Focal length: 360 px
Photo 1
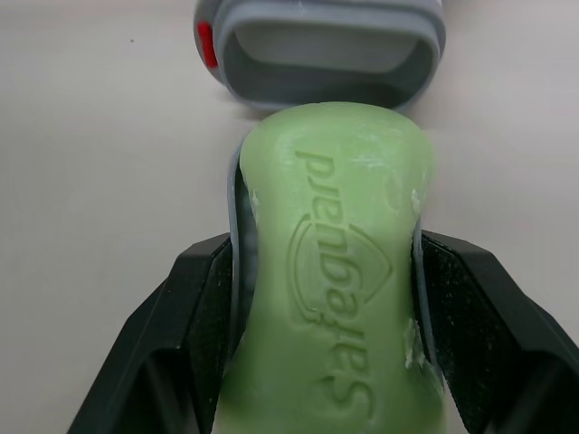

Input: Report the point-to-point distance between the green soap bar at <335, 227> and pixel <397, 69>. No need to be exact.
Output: About 6 centimetres.
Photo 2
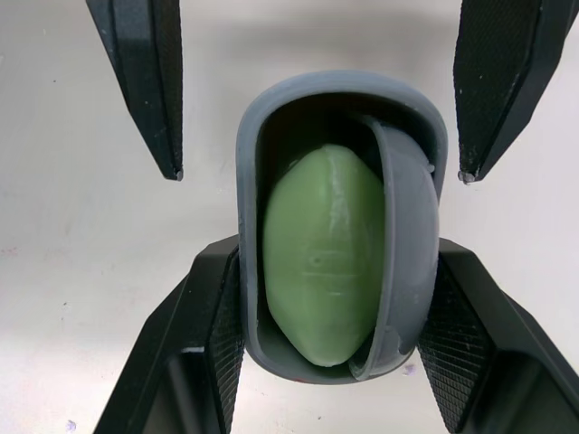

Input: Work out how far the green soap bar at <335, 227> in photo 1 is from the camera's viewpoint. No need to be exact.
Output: About 8 centimetres.
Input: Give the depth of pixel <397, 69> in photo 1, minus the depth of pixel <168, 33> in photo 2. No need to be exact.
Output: 3 centimetres.
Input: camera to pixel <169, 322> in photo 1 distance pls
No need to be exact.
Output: About 6 centimetres.
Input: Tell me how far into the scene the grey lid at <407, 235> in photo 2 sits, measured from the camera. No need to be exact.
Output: About 6 centimetres.
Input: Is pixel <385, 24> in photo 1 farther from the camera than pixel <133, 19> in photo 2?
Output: Yes.
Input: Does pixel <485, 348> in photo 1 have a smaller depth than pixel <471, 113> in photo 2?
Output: Yes.
